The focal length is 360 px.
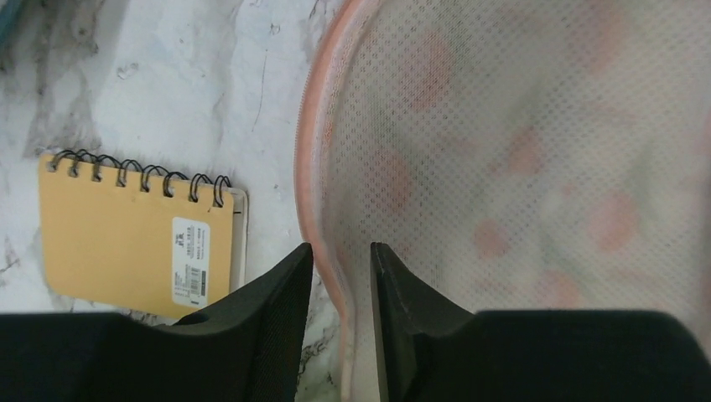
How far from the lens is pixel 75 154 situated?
180 millimetres

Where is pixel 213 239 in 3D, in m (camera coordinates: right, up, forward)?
(-0.072, -0.017, 0.180)

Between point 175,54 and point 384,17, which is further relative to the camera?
point 175,54

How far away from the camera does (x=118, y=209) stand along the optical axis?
0.180 meters

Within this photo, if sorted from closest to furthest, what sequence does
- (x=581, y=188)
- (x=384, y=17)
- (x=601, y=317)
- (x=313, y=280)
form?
(x=601, y=317)
(x=384, y=17)
(x=581, y=188)
(x=313, y=280)

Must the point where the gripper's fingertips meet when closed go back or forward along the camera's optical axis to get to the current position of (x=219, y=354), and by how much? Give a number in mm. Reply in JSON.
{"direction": "back", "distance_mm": 102}

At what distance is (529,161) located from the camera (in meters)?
0.163

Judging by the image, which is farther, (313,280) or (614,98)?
(313,280)

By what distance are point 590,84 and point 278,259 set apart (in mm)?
165

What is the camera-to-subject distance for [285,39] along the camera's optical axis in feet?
0.537

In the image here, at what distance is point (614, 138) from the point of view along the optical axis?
155mm

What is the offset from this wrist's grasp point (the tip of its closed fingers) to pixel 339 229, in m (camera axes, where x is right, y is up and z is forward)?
(-0.002, 0.008, 0.015)

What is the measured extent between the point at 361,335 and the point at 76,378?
0.555 feet

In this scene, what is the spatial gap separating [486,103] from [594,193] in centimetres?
6.6

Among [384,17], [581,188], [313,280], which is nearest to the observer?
[384,17]

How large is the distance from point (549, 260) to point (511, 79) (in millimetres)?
88

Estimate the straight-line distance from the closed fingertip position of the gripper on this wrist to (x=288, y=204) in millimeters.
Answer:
48

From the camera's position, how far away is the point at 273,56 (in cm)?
16.6

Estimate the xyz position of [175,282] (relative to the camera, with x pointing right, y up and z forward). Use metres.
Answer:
(-0.096, -0.040, 0.190)

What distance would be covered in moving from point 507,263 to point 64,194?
0.224m

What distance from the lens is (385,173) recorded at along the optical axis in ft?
0.526

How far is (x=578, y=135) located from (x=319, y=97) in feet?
0.372

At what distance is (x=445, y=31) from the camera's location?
0.139m

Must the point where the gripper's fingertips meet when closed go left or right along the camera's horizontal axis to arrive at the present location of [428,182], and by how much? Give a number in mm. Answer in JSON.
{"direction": "right", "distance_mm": 39}

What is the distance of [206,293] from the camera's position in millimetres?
190

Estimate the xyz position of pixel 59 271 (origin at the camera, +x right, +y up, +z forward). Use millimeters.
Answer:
(-163, -36, 195)

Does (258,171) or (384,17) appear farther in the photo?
(258,171)
